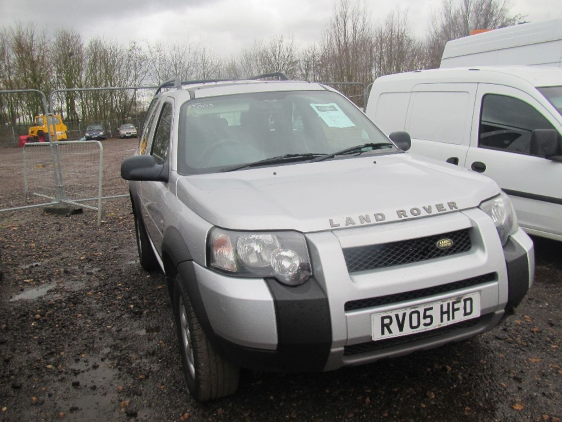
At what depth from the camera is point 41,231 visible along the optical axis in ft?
24.3

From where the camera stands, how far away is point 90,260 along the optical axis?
19.0ft

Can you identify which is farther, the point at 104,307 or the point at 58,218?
the point at 58,218

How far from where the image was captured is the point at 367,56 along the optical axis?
26793 mm

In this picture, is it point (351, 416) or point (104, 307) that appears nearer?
point (351, 416)

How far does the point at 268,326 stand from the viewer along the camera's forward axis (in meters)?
2.15

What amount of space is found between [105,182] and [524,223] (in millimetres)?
11313

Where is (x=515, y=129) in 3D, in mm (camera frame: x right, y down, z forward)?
(2291, -798, 4860)

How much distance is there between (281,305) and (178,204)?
106 centimetres

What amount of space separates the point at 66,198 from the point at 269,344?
7845 mm

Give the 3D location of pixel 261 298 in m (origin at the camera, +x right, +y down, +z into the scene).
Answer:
(-0.08, 0.38, 2.16)

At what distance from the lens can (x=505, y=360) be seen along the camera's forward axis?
3.06 metres

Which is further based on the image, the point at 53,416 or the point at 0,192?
the point at 0,192

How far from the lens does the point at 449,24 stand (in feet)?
110

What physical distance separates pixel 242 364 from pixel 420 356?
1370 mm

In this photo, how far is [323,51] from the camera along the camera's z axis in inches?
1092

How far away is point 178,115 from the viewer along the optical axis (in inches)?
139

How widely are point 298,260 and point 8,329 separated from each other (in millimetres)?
2914

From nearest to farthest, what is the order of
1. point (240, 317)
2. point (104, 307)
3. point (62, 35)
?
point (240, 317) → point (104, 307) → point (62, 35)

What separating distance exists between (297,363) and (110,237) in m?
5.21

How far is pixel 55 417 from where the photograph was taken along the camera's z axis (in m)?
2.74

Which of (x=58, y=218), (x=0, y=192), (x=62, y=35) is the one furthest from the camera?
(x=62, y=35)

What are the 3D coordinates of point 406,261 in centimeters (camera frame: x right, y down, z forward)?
(59, 24, 234)
